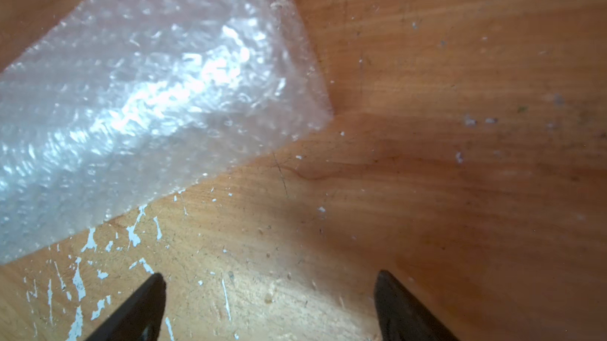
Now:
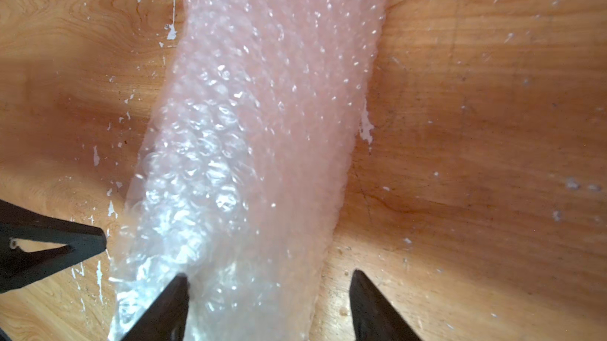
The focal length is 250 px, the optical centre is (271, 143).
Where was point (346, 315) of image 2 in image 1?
[271, 302]
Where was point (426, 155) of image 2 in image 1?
[332, 116]
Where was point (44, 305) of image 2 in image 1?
[3, 335]
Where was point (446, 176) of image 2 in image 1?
[352, 134]
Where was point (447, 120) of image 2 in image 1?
[347, 77]
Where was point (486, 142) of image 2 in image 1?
[385, 93]
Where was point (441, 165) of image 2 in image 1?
[346, 124]
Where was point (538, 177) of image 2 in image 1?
[437, 120]
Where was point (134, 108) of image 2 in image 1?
hidden
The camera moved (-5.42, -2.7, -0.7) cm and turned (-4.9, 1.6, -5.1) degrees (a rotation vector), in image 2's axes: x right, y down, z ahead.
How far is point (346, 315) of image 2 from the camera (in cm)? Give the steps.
In image 1: (271, 302)
Lens distortion: small, but non-square pixels can throw off triangulation
Depth by eye ≈ 14.4 cm
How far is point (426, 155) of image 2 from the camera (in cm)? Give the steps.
In image 1: (332, 116)
Lens distortion: small
With the camera's turn undone = (332, 116) rotated by (4.9, -1.6, 5.1) degrees = (328, 100)
Disparity in x = 328 - 426 = -98 px
Pixels from centre = 328 - 271 = 57 px
Depth = (focal length * move right - pixels from centre * move ahead) / disparity = (250 * (-5.42) - 57 * (-0.7)) / (-98) = (-1355 - (-39.9)) / (-98) = -1315.1 / (-98) = 13.4 cm
